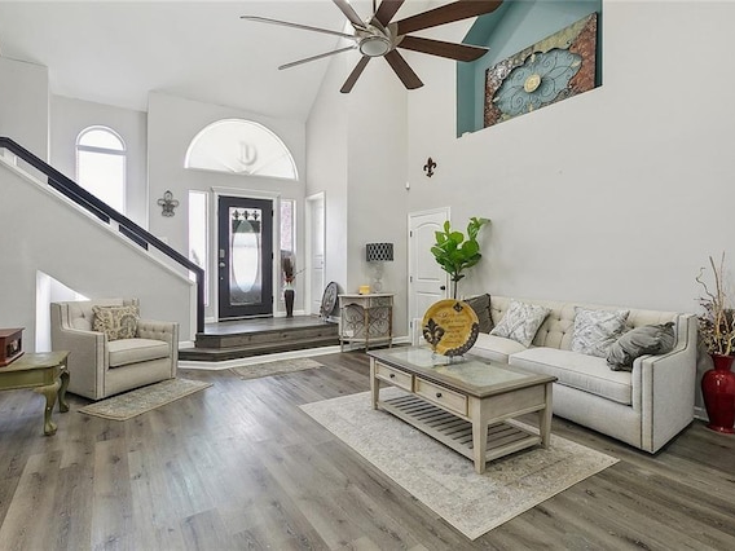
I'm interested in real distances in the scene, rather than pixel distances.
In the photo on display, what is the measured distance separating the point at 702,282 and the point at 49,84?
26.4ft

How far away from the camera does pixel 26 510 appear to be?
2.00 metres

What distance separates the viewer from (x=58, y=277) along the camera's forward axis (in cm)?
441

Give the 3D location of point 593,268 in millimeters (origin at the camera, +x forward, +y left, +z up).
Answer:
(4097, -2286, 72)

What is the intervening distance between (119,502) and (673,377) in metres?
3.61

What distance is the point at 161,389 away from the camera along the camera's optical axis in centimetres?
391

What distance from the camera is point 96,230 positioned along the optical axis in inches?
180

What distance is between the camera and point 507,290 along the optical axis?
4983 millimetres

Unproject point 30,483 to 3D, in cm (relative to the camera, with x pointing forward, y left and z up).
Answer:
(225, 194, -120)

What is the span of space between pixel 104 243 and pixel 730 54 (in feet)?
20.5

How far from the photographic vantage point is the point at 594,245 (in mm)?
4086

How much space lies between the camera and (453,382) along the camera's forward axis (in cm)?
260

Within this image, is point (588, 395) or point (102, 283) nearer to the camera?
point (588, 395)

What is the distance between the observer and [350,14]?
8.69 ft

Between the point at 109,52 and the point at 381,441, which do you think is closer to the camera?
the point at 381,441

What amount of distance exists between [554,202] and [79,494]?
4.74 meters

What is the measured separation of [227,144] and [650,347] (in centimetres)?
650

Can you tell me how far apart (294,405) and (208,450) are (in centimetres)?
96

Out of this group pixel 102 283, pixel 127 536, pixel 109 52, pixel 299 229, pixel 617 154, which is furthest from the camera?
pixel 299 229

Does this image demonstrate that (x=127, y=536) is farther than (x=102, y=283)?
No

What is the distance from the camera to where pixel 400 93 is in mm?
6554

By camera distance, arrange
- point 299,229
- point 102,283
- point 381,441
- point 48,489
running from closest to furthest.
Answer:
point 48,489 → point 381,441 → point 102,283 → point 299,229

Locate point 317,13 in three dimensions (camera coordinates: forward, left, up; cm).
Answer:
(591, 74, 389)
